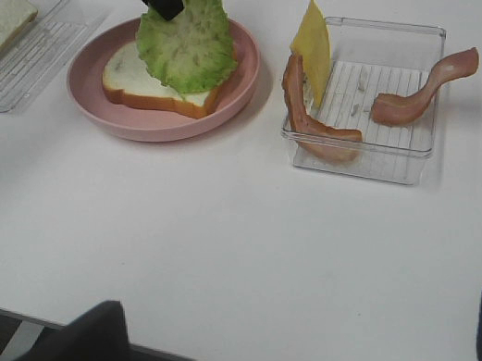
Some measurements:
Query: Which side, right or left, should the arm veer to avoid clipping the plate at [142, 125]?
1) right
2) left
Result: 1
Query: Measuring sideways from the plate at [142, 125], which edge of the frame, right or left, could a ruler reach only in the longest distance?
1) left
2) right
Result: 2
